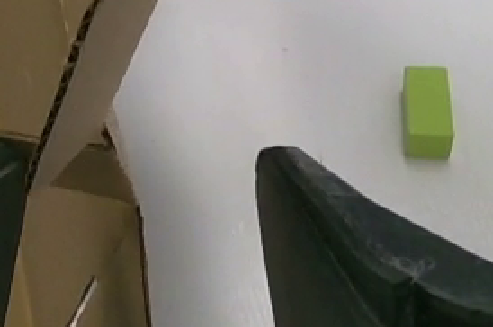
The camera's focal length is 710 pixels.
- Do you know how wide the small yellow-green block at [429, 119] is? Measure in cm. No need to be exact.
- 3 cm
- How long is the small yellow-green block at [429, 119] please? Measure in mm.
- 55 mm
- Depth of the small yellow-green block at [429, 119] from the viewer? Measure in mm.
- 400 mm
